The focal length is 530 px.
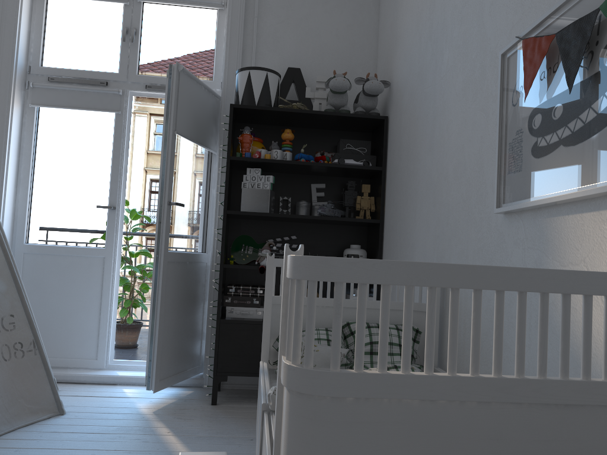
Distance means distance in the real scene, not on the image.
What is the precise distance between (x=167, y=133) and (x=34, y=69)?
47.7 inches

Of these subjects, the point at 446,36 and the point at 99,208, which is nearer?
the point at 446,36

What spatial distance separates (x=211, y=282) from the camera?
3265mm

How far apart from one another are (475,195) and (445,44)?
0.75 m

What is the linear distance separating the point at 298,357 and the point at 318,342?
119 centimetres

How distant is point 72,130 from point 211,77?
0.97 m

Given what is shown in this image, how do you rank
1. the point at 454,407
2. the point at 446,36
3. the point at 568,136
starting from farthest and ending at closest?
the point at 446,36, the point at 568,136, the point at 454,407

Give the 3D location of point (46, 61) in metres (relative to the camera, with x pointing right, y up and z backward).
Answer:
(-1.67, 1.10, -3.41)

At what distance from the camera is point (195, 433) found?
239cm

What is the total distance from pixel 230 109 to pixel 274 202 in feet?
1.92

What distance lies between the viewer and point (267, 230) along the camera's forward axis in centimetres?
328

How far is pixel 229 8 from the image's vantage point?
11.0 ft

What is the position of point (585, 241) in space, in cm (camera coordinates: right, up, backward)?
(62, -2, -116)

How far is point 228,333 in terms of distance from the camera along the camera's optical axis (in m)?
2.90

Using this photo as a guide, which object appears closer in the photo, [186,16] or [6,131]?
[6,131]

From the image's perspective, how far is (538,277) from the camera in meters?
0.70

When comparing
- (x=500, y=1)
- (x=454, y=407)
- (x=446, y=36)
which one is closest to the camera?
(x=454, y=407)

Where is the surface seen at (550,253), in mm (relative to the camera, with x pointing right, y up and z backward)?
(611, -54, -1298)

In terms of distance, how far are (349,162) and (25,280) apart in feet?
7.09

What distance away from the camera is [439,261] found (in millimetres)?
2078

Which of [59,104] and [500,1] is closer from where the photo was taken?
[500,1]

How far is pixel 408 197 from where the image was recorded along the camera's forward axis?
2.57 meters

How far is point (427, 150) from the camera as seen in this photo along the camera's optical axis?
231 cm
